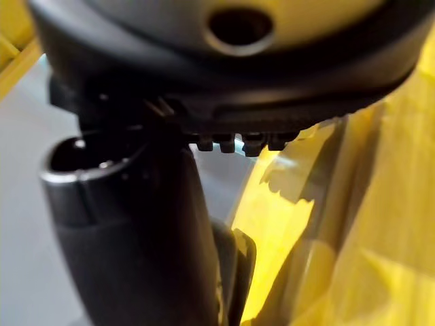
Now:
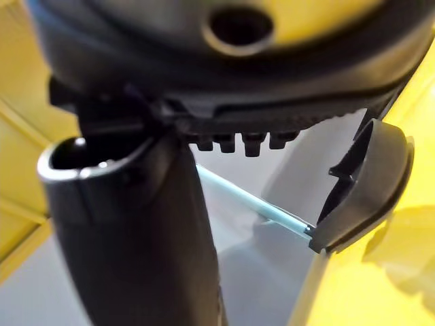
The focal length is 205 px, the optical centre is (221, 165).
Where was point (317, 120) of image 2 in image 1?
on the gripper
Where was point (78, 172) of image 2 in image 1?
on the gripper
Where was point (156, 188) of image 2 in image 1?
on the gripper
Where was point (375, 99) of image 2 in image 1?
on the gripper
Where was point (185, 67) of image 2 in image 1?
moved
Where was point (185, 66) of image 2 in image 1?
moved
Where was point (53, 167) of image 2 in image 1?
on the gripper
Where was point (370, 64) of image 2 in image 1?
moved
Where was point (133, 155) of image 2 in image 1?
on the gripper
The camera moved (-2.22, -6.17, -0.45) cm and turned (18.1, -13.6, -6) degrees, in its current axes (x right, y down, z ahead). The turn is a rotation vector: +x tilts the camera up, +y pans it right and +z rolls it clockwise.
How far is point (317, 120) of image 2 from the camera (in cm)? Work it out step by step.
Same point in image 1: it moves with the camera, so can't triangulate
Depth: about 6.8 cm
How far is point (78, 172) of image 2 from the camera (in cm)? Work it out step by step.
Same point in image 1: it moves with the camera, so can't triangulate
Depth: about 4.7 cm
